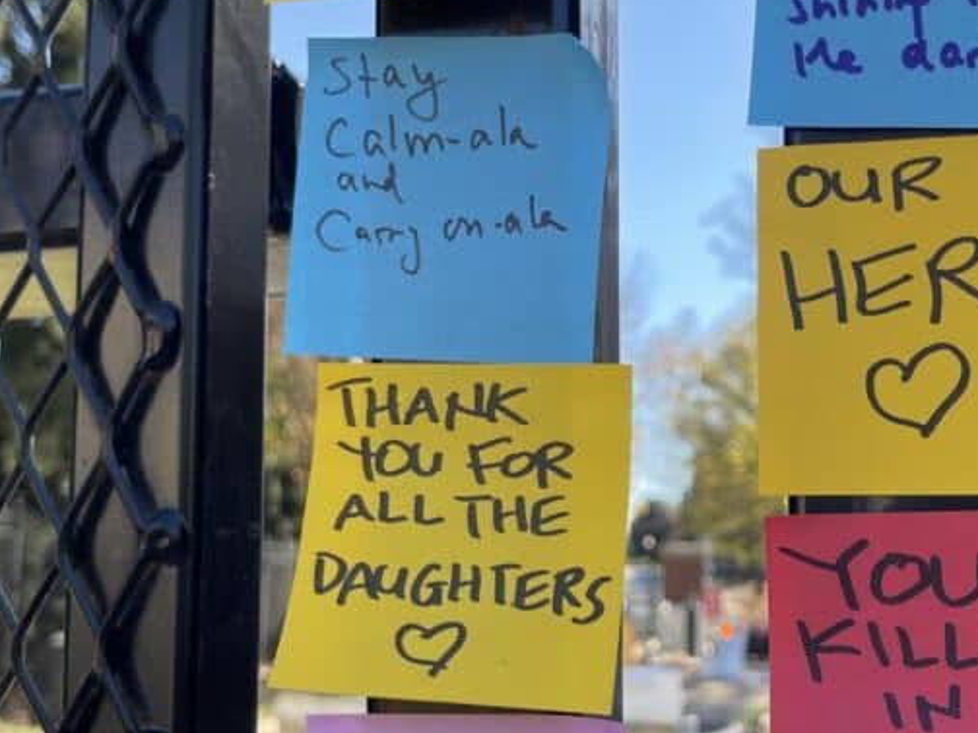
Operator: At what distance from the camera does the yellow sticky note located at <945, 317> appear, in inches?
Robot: Maybe 15.3 in.
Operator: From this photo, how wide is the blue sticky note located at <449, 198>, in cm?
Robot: That'd be about 7.9 cm.
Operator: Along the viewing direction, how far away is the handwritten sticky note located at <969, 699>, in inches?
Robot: It's about 15.0 in away.
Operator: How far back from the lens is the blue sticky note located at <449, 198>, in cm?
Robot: About 42.7 cm from the camera.
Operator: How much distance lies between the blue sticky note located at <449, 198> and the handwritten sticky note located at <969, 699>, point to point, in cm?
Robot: Around 15.7 cm, point to point.
